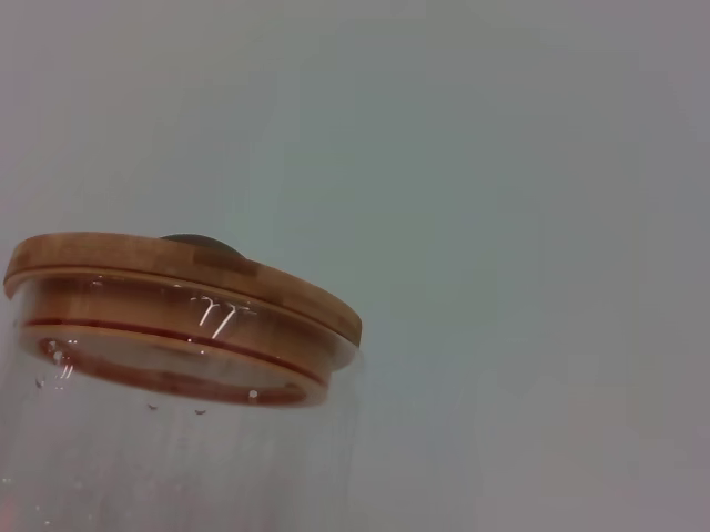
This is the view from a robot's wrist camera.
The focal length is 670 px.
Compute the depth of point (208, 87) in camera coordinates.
0.45m
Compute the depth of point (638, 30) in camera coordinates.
0.46m
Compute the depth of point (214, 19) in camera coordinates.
0.46m
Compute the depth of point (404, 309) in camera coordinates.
0.40m
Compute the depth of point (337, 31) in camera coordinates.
0.47m
